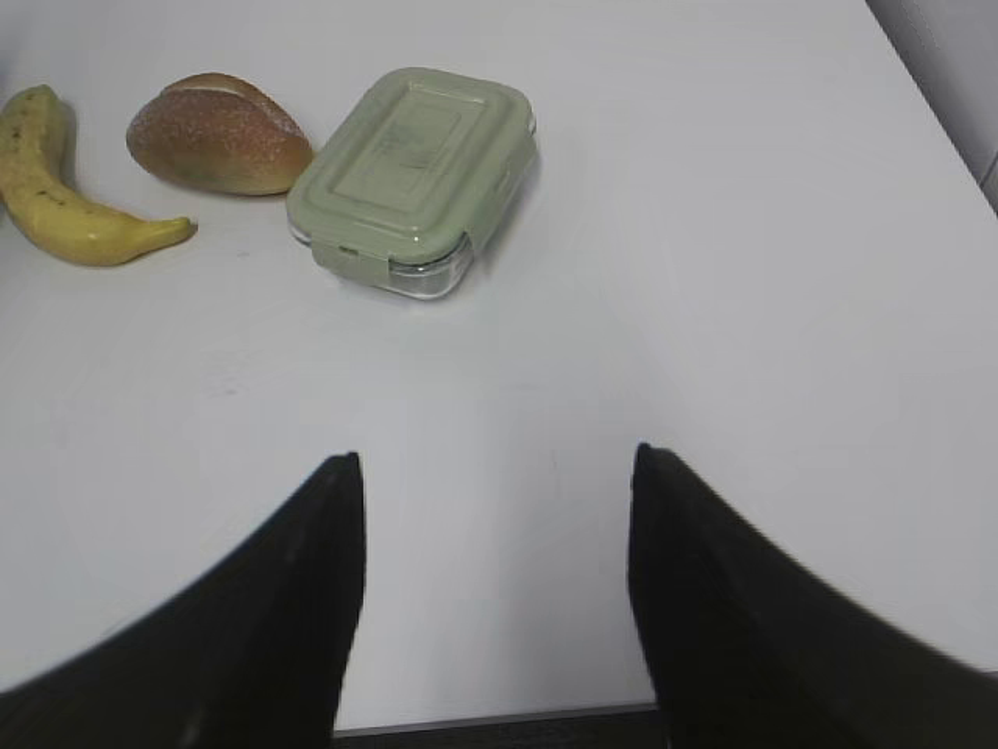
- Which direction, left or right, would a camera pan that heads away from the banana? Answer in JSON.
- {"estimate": "right"}
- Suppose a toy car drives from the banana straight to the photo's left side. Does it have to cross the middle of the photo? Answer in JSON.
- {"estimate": "no"}
